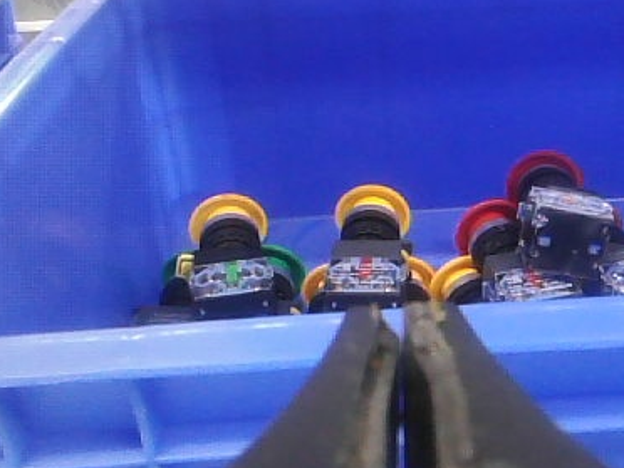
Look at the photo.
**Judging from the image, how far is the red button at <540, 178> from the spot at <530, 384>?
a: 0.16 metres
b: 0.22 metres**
b

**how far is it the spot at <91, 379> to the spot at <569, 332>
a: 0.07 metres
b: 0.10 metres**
b

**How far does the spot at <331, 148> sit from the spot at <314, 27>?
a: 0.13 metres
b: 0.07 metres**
b

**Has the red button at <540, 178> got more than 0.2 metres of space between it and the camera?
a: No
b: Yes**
b

